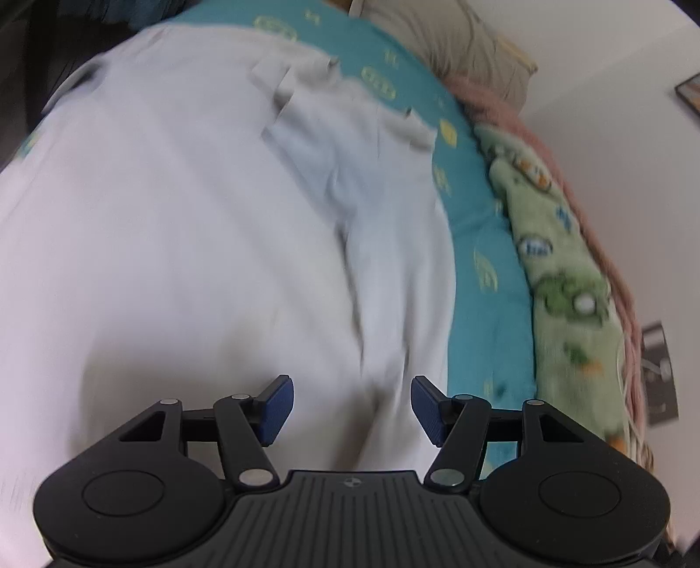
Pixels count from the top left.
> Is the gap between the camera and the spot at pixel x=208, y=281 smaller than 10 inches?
Yes
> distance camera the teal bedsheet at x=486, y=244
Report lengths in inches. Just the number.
20.5
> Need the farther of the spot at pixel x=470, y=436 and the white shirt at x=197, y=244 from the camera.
white shirt at x=197, y=244
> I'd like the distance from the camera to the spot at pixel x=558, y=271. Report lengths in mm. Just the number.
537
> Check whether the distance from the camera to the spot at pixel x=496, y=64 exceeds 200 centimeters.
No
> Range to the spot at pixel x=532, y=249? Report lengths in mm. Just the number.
573
